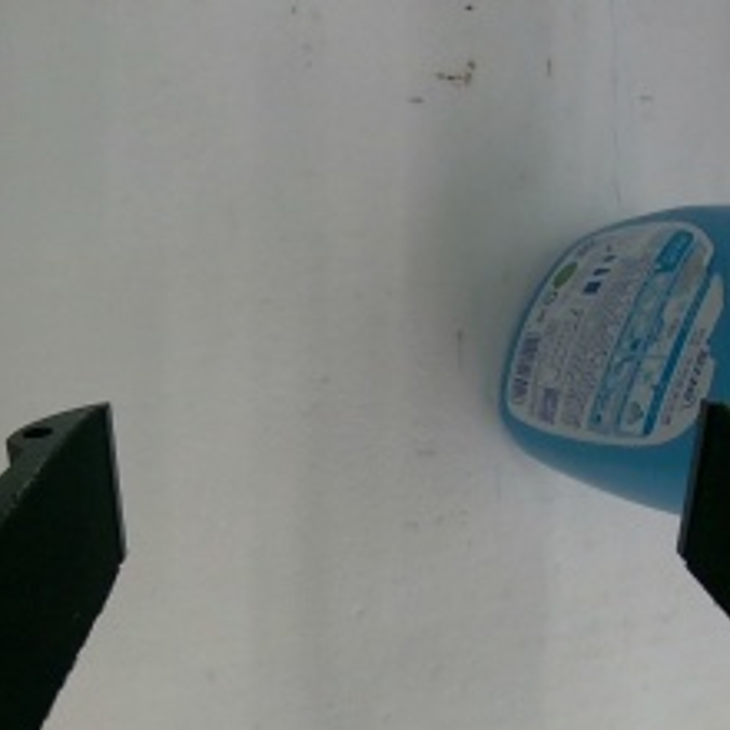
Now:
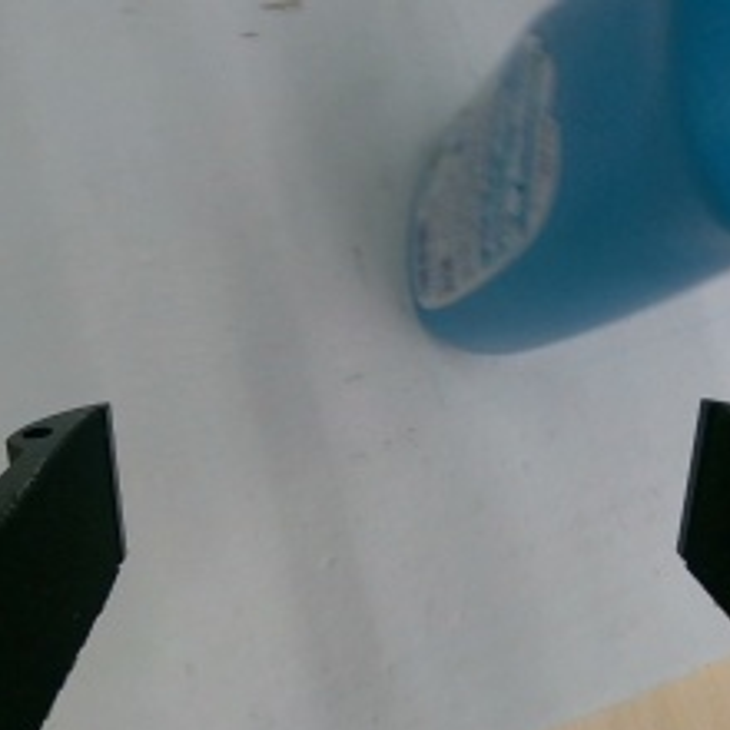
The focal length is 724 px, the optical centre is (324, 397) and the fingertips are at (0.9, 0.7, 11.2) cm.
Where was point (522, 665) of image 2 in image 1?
out of view
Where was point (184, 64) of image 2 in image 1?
[345, 115]
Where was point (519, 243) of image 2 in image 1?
[637, 438]
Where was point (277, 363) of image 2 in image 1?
[357, 422]
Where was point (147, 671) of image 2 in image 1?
[169, 671]
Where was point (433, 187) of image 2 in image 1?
[553, 307]
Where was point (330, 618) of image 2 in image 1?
[345, 662]
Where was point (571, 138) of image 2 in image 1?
[722, 378]
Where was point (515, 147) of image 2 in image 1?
[660, 344]
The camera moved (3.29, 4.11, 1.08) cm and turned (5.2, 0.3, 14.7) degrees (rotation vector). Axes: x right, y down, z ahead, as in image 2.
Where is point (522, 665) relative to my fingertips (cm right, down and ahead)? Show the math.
In image 1: out of view, so can't triangulate
Depth by eye ≈ 25.8 cm
Right of the camera = (x - centre x) · depth / focal length = (522 - 324) · 25.8 / 724 = 7.1 cm
Down from the camera = (y - centre y) · depth / focal length = (665 - 397) · 25.8 / 724 = 9.6 cm
Offset = (right, down, depth) - fingertips = (7.1, 9.6, 25.8) - (0.9, 0.7, 11.2) = (6.2, 8.9, 14.6) cm
Between the fingers? no
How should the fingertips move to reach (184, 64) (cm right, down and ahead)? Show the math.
In image 1: (345, 115)
Lens distortion: small
Without the rotation = (345, 115) rotated by (-5.2, -0.3, -14.7) degrees = (279, 192)
Parallax in y = 192 - 64 = 128 px
Pixels from centre = 192 - 397 = -205 px
Depth = (focal length · move down - pixels from centre · move ahead) / parallax = (724 · 4.11 - (-205) · 1.08) / 128 = (2975.64 - (-221.4)) / 128 = 3197.04 / 128 = 25.0 cm
Right of the camera = (x - centre x) · depth / focal length = (184 - 324) · 25.0 / 724 = -4.8 cm
Down from the camera = (y - centre y) · depth / focal length = (64 - 397) · 25.0 / 724 = -11.5 cm
Offset = (right, down, depth) - fingertips = (-4.8, -11.5, 25.0) - (0.9, 0.7, 11.2) = (-5.7, -12.2, 13.8) cm
Between the fingers? no
